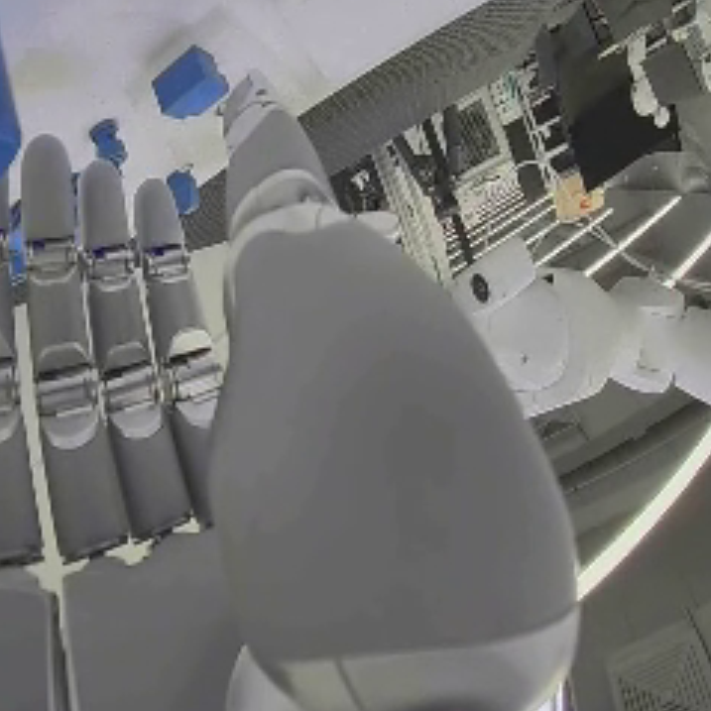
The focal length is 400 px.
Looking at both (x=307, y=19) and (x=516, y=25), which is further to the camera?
(x=516, y=25)

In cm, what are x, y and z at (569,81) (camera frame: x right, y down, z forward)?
(154.6, -141.2, 232.9)

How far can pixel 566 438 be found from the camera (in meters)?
3.60

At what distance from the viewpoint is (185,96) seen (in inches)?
4.79

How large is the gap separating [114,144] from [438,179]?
2.329 ft

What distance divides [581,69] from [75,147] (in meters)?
3.06

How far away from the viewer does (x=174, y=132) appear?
0.19m

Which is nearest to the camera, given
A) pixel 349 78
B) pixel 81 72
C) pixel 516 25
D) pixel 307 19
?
pixel 81 72

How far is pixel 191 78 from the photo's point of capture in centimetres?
11.9

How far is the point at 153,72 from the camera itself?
0.13 metres

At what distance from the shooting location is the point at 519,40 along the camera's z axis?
1.348ft

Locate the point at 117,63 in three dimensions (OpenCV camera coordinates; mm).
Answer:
(-84, -85, 111)

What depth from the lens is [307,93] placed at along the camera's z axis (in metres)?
0.24

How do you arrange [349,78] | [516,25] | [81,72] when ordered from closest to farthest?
[81,72], [349,78], [516,25]

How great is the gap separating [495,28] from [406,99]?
0.413 feet

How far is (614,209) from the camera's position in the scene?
3426 millimetres

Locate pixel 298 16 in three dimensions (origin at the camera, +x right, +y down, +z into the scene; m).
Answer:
(-0.019, -0.111, 0.139)

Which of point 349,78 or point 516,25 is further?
point 516,25

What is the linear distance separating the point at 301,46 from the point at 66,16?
115mm

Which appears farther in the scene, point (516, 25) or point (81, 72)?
point (516, 25)

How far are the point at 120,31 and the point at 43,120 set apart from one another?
4.6 cm

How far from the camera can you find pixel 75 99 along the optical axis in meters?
0.11

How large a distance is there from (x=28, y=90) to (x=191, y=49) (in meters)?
0.06
